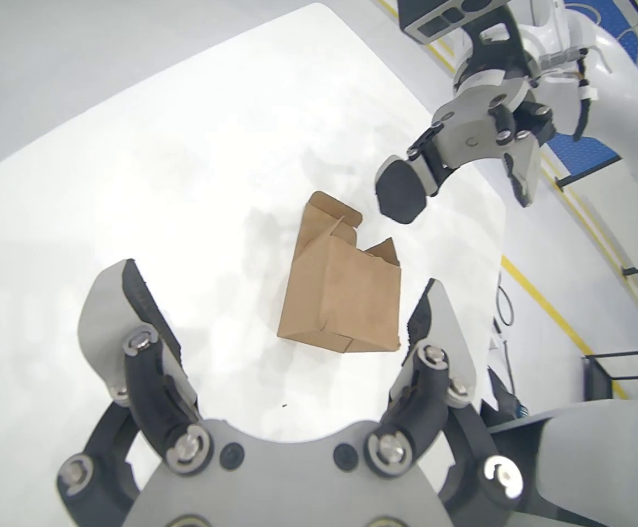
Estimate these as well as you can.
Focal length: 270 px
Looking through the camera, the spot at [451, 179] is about 54 cm away.
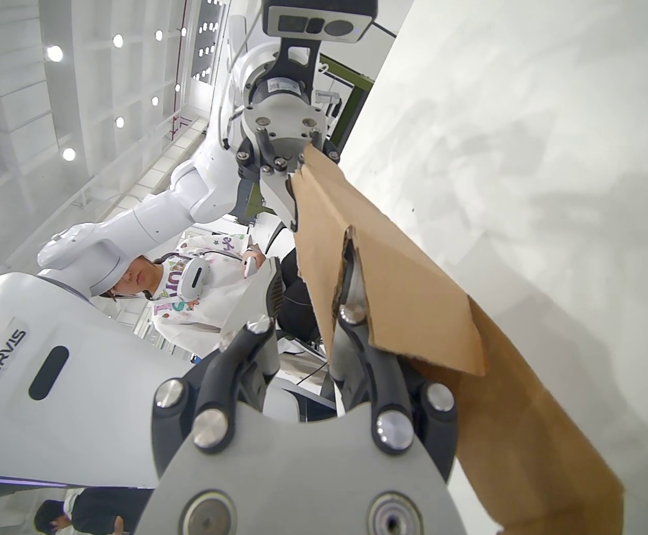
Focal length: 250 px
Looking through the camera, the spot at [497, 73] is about 22 cm away.
